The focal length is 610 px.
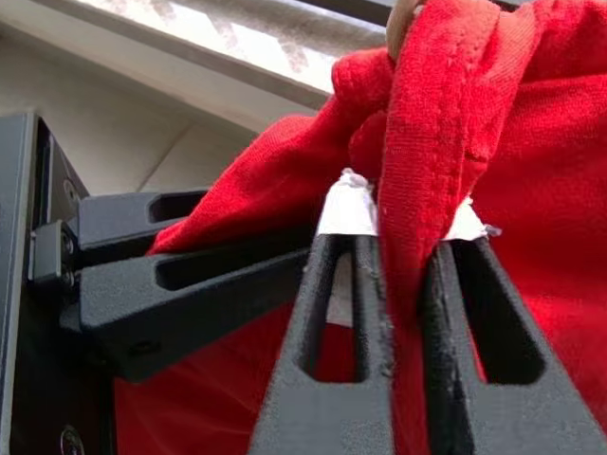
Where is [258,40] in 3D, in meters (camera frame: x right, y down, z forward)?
(-0.053, -0.222, 0.728)

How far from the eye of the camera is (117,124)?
44.74 inches

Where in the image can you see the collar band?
[426, 112]

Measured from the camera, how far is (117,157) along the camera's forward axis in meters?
1.10

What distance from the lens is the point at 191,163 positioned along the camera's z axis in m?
1.05

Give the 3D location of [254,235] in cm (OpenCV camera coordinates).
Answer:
(-1.2, 0.2, 15.2)

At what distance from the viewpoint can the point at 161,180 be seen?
1044 millimetres

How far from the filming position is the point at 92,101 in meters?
1.18

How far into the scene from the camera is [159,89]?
1.05m

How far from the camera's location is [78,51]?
45.33 inches

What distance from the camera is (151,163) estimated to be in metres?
1.07
